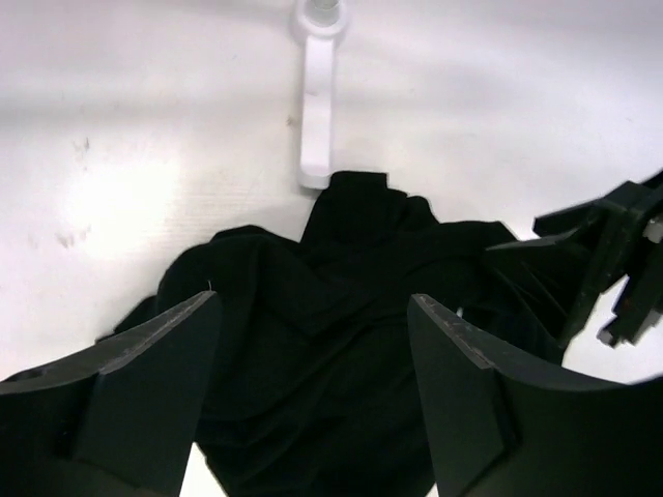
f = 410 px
Operator: Out of the point at 624,140 and the point at 370,406, which is closer in?
Robot: The point at 370,406
Operator: In terms of distance to the camera, which is greater: the point at 234,265 or the point at 415,462?
Robot: The point at 415,462
Operator: Quick one: depth of the point at 373,308 (millimetres)? Roughly is fine.
Robot: 331mm
Operator: Could you estimate how far the point at 142,264 is from the camera (millimetres)? Roughly is fine.
Robot: 361mm
Operator: Please give distance of the point at 624,140 from the point at 415,462. Use millimetres. Roughly is fine.
Robot: 474mm
Operator: How far is the point at 148,92 from me, looking through this camera (millimetres)? Roughly is fine.
Robot: 385mm
